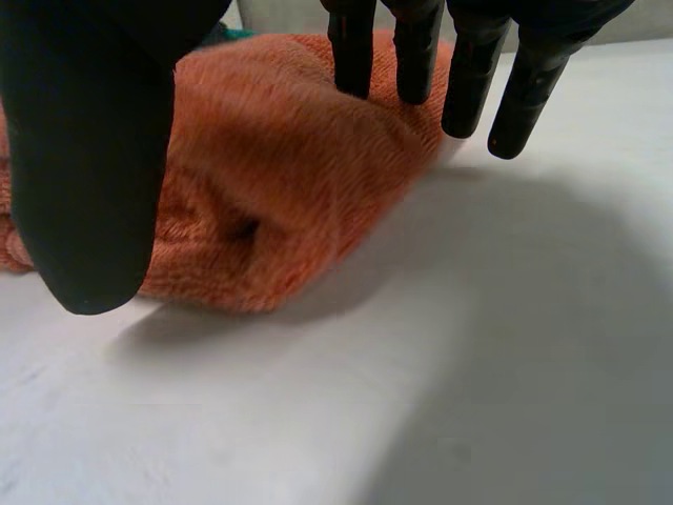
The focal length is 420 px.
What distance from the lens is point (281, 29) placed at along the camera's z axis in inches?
31.87

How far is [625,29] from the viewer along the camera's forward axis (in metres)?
0.502

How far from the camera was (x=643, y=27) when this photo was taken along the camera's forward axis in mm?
490
